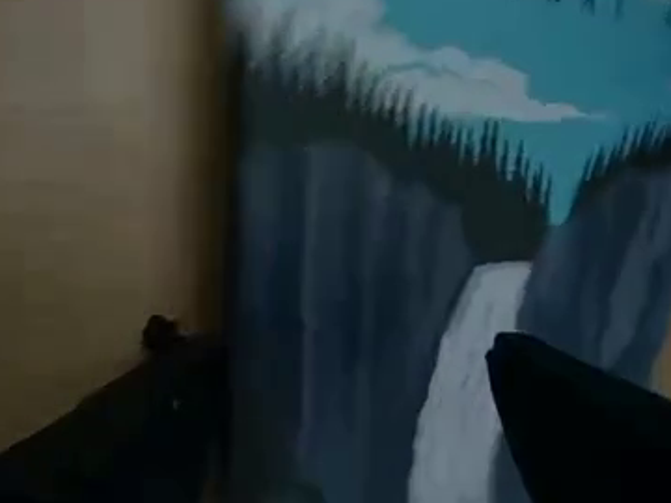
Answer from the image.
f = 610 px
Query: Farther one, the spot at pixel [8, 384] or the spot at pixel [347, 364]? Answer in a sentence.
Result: Checking the spot at pixel [8, 384] against the spot at pixel [347, 364], the farther from the camera turns out to be the spot at pixel [347, 364].
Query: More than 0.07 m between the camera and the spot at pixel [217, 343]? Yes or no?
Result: Yes.
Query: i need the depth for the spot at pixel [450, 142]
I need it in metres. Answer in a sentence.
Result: The spot at pixel [450, 142] is at a depth of 0.115 m.
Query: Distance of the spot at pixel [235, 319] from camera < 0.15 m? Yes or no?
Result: Yes.
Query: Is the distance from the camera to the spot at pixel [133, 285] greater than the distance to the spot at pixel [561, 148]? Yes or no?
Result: No.
